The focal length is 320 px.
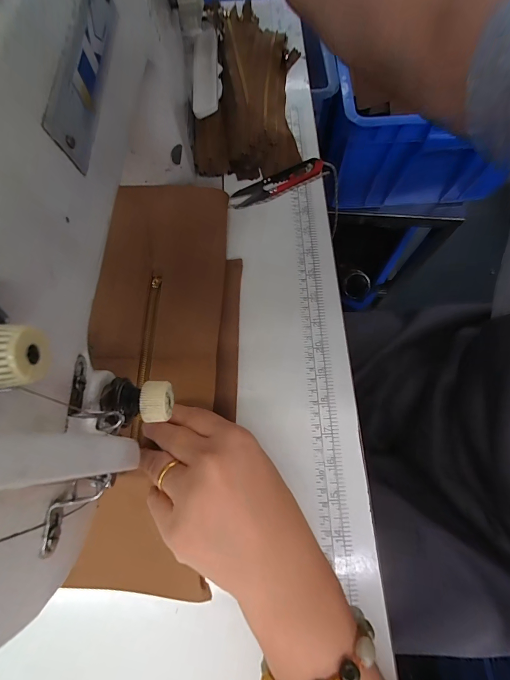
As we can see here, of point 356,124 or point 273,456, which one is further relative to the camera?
point 356,124

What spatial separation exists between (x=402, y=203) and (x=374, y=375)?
0.42m

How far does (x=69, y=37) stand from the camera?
0.13 meters

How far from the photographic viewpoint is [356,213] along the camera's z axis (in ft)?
2.15

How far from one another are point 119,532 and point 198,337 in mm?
164

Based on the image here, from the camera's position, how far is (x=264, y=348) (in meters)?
0.30

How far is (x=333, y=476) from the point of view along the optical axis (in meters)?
0.26

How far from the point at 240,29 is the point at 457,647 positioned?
2.354 feet

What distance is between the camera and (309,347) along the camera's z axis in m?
0.29

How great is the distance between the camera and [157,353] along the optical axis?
288 mm

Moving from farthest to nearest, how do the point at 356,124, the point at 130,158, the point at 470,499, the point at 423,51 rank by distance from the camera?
the point at 356,124
the point at 423,51
the point at 470,499
the point at 130,158

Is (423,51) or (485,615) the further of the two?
(423,51)

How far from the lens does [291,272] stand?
1.039 feet

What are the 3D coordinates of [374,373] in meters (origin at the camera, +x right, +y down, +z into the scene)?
(0.171, 0.048, 0.451)

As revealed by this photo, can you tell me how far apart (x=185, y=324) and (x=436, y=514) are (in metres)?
0.32

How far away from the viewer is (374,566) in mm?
240

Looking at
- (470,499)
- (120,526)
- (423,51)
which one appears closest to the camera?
(120,526)

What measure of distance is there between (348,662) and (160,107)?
0.39m

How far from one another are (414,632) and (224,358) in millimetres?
311

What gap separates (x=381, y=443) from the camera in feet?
1.45

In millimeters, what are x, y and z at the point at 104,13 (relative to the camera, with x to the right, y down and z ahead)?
(-73, -159, 154)

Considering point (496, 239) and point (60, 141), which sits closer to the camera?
point (60, 141)

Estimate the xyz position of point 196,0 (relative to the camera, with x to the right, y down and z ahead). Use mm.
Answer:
(-48, -275, 256)
